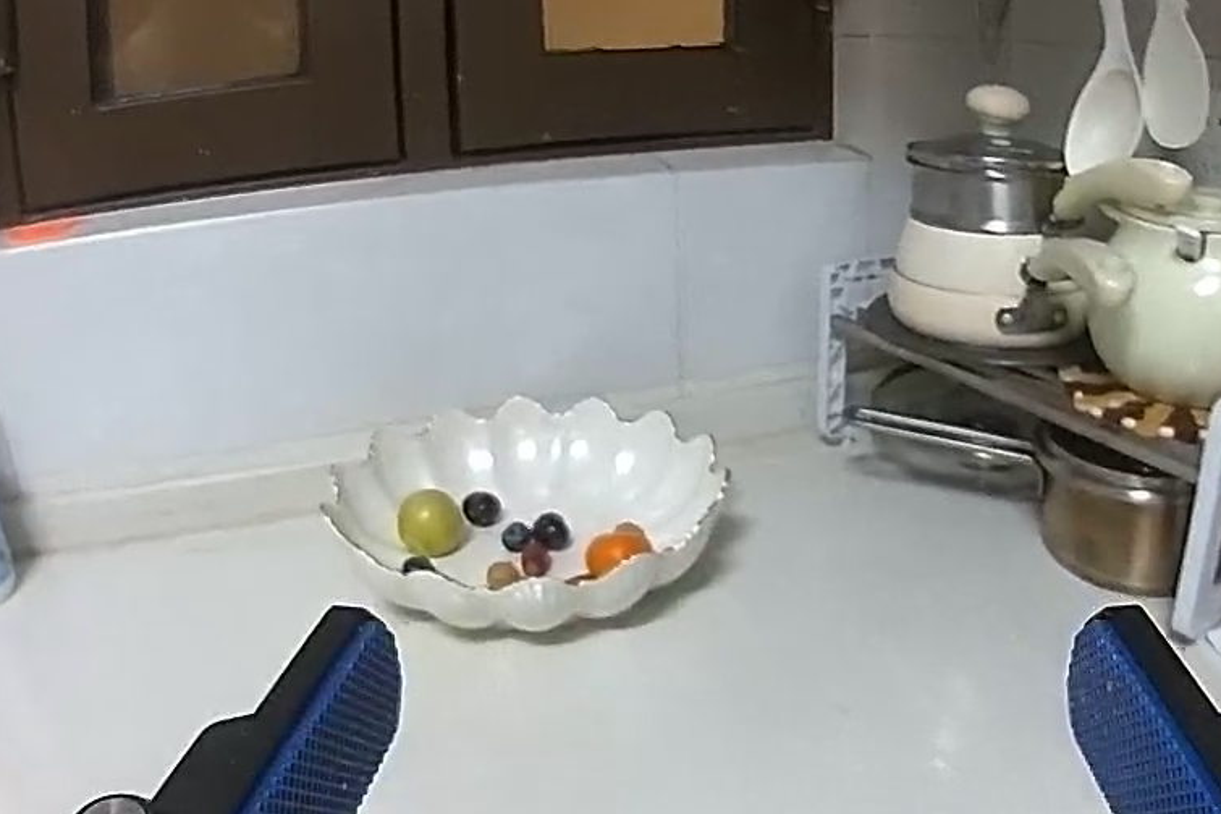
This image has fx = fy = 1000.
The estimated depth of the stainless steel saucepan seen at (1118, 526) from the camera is 62.9 cm.
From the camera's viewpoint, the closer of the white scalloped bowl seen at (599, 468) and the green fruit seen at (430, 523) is the green fruit.
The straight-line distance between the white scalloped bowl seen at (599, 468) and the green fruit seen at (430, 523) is 15.3 cm.
